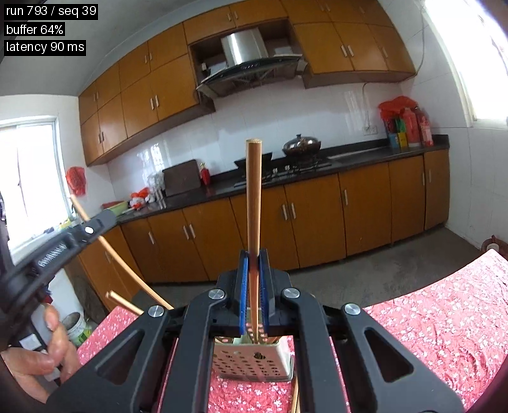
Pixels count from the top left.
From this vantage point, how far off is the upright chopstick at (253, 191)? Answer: 9 cm
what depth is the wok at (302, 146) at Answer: 137 cm
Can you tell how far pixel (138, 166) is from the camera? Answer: 198 cm
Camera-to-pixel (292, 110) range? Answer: 163 cm
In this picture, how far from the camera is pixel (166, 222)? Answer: 145 cm
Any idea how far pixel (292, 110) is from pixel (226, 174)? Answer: 87 cm
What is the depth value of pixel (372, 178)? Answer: 118 cm
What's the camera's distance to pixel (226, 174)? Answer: 185 cm
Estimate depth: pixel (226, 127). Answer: 175 cm
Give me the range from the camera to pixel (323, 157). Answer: 166 cm
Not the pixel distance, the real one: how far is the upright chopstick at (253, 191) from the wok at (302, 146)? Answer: 139 cm
